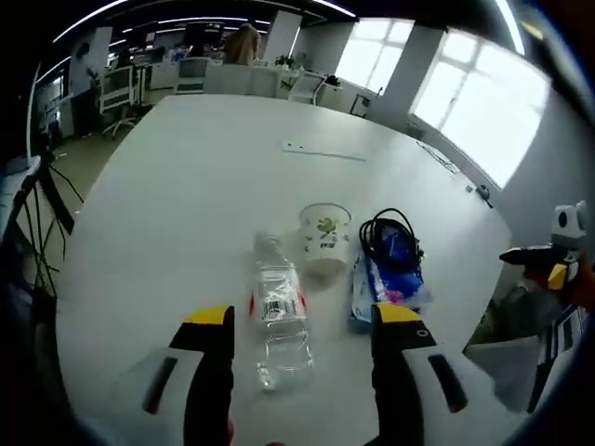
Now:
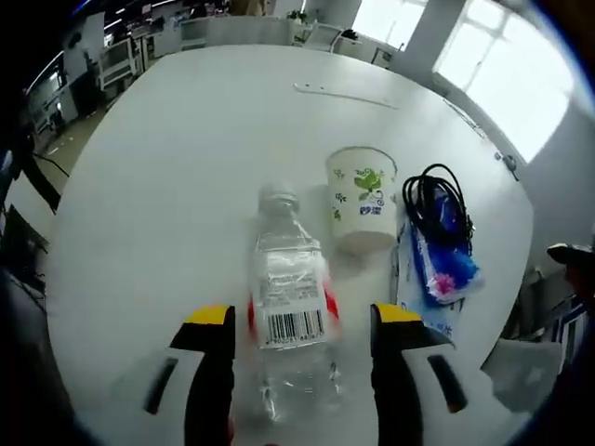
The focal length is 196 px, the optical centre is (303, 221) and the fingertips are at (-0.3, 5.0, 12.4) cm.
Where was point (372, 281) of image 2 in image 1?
[333, 294]
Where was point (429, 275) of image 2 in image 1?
[380, 290]
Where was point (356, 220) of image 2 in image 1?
[318, 252]
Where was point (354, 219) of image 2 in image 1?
[317, 252]
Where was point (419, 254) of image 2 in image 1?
[372, 276]
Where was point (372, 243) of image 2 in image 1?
[330, 268]
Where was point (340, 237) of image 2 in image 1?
[308, 263]
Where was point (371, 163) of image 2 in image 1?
[330, 214]
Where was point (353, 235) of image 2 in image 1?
[316, 262]
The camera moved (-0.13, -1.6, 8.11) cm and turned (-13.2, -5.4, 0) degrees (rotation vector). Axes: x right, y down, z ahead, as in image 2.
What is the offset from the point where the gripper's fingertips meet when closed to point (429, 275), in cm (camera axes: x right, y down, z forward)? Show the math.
Match in image 1: (380, 290)
Lens distortion: too large to triangulate
Depth ~ 16.6 cm
Right of the camera ~ 12.9 cm
Down from the camera ~ 5.6 cm
From the fingertips = (right, down, depth) - fingertips = (12.9, 5.6, 16.6) - (-0.3, 5.0, 12.4) = (13.2, 0.6, 4.2) cm
Would closing now pinch that exact spot? no
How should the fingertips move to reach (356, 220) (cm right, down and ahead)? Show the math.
Match in image 1: (318, 252)
Lens distortion: too large to triangulate
Depth ~ 14.0 cm
Right of the camera = (x - centre x) * depth / focal length = (356 - 303) * 14.0 / 196 = 3.8 cm
Down from the camera = (y - centre y) * depth / focal length = (220 - 221) * 14.0 / 196 = -0.1 cm
From the fingertips = (right, down, depth) - fingertips = (3.8, -0.1, 14.0) - (-0.3, 5.0, 12.4) = (4.1, -5.1, 1.6) cm
Would closing now pinch that exact spot? no
